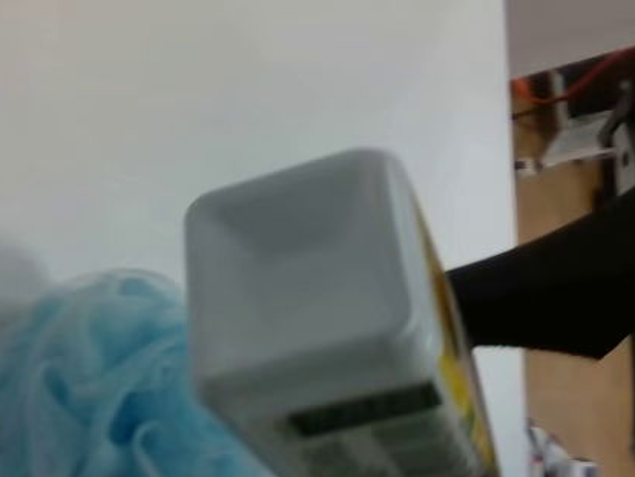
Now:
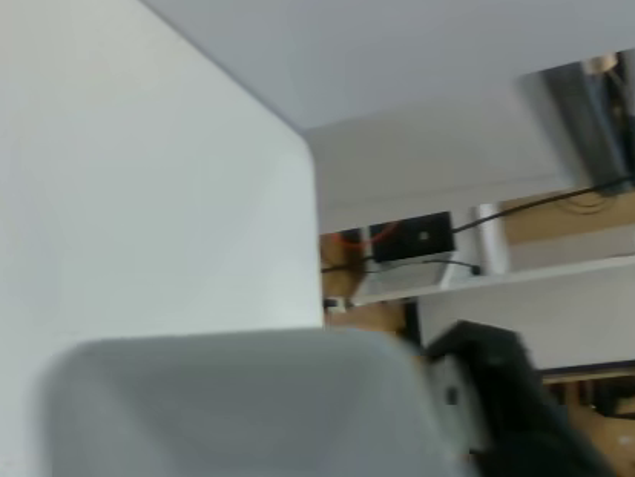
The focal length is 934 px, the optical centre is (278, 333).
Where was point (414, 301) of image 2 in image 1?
[612, 157]
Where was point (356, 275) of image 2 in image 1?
[548, 133]
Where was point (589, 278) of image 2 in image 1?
out of view
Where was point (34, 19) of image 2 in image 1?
out of view
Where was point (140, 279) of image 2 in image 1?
[319, 112]
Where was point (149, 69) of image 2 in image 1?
out of view
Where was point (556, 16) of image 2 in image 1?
out of view
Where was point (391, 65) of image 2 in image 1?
out of view
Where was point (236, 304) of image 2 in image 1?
[419, 139]
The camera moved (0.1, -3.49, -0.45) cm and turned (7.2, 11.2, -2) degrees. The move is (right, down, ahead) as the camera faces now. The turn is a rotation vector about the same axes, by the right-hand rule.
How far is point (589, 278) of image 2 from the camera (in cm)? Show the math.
Match in image 1: out of view, so can't triangulate
Estimated depth ≈ 404.2 cm
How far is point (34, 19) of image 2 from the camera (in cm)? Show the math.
Match in image 1: out of view, so can't triangulate
Estimated depth ≈ 60.7 cm
